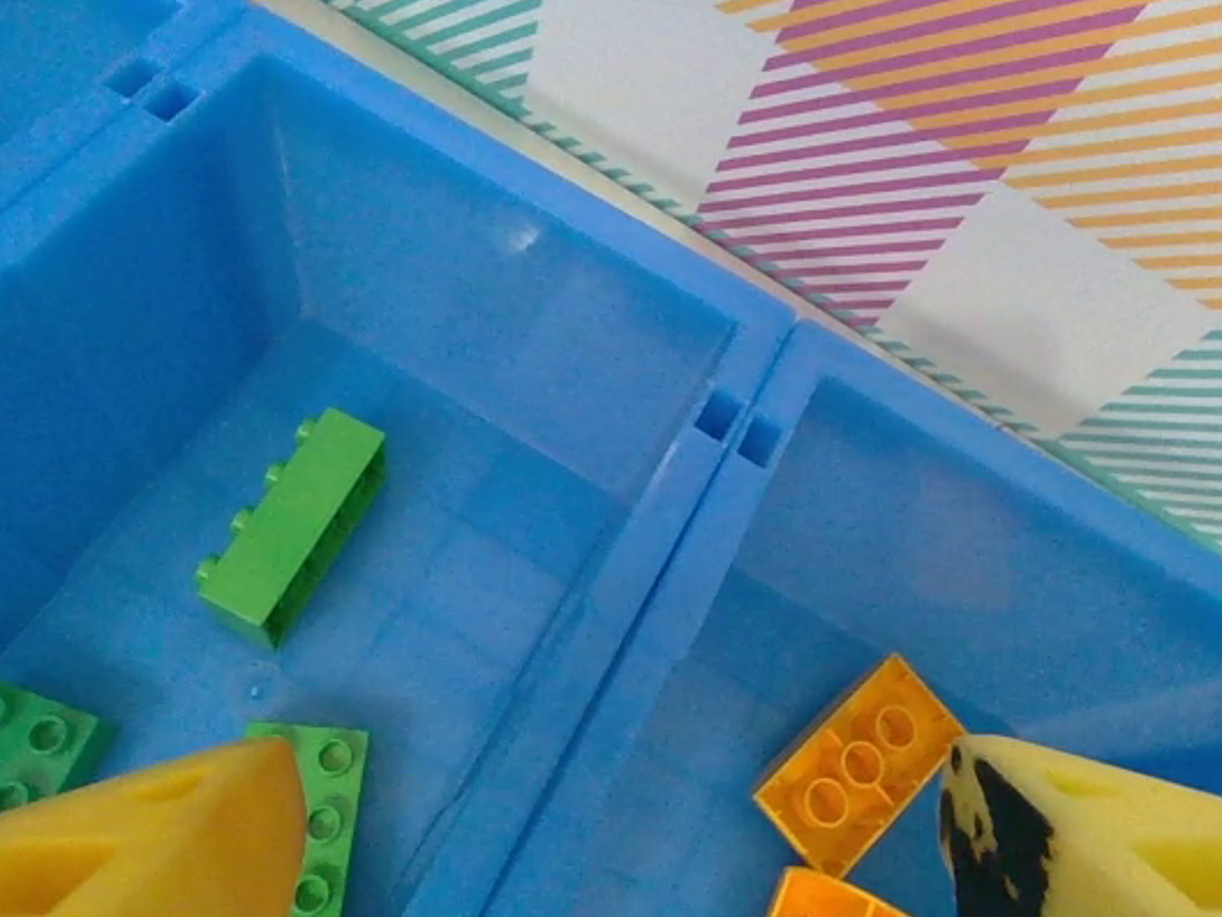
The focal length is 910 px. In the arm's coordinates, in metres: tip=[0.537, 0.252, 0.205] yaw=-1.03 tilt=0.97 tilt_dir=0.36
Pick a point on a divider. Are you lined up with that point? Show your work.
Divider: pixel (654, 580)
Where the gripper would land if lowered vertically: (520, 840)
Offset right in the picture: about 0.025 m
Offset up in the picture: about 0.048 m
Picture right, in the arm's axes = (cos(yaw), sin(yaw)) = (cos(-1.03), sin(-1.03)) = (0.515, -0.857)
Picture up, in the arm's axes = (-sin(yaw), cos(yaw)) = (0.857, 0.515)
Move = offset right * picture right + offset up * picture up = 0.025 * (0.515, -0.857) + 0.048 * (0.857, 0.515) = (0.054, 0.003) m
Goal = tip + move = (0.537, 0.252) + (0.054, 0.003) = (0.591, 0.255) m
Distance to move = sqrt(0.054^2 + 0.003^2) = 0.054 m
Lined up (within 0.02 m)? 0.054 >= 0.02, so no
